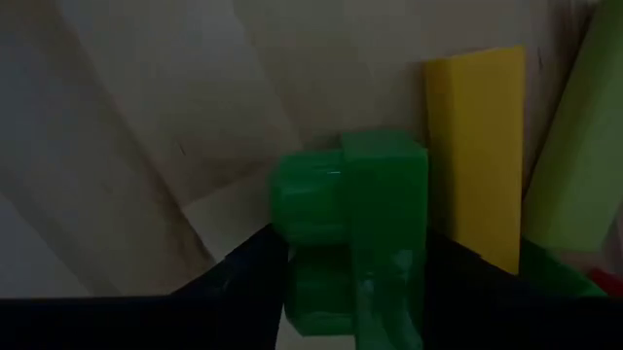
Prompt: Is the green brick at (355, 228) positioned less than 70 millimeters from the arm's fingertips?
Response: yes

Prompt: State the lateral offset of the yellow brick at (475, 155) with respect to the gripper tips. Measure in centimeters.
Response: 3.4 centimeters to the right

